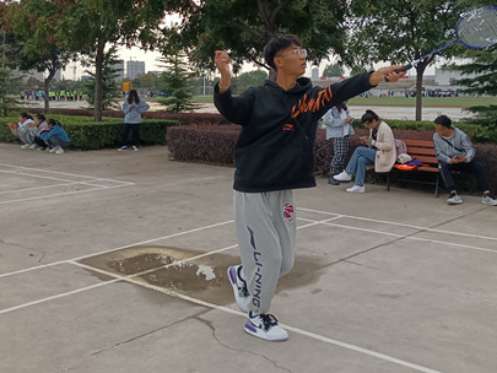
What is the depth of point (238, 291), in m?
3.695
